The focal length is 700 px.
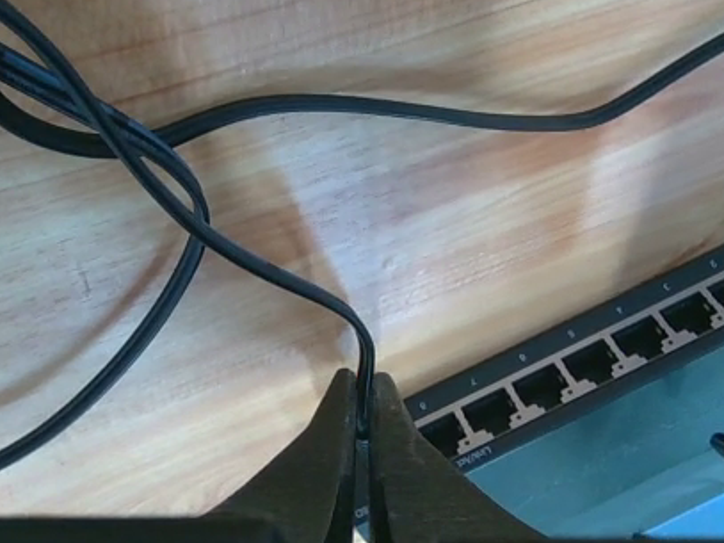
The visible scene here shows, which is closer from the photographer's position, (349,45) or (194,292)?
(349,45)

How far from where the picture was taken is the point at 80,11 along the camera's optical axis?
78 millimetres

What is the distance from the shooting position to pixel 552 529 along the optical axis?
9.74 inches

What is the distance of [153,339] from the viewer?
11.8 centimetres

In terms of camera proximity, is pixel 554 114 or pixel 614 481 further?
pixel 614 481

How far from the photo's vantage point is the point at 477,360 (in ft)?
0.598

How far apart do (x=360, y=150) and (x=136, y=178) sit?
36mm

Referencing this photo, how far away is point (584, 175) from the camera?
5.46 inches

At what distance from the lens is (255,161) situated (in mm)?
103

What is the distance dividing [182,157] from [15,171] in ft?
0.070

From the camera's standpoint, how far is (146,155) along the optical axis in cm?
9.0

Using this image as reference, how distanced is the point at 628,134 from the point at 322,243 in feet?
0.208

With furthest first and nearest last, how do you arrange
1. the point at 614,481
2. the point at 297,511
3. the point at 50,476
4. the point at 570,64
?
the point at 614,481
the point at 50,476
the point at 570,64
the point at 297,511

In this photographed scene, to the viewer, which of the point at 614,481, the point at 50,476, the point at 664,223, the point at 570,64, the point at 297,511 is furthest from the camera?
the point at 614,481

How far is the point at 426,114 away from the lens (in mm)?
104

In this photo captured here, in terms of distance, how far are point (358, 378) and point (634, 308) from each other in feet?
0.255

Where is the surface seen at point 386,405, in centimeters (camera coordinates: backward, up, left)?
(-12.1, -2.3, -0.4)

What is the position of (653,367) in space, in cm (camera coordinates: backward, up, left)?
(-17.3, -2.4, -7.3)

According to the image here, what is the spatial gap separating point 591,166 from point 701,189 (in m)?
0.042

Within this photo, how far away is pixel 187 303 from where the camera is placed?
121 mm

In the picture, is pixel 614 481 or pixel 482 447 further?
pixel 614 481

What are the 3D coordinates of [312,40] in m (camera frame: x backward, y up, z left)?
(-0.092, 0.030, 0.007)

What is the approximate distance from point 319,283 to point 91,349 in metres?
0.042
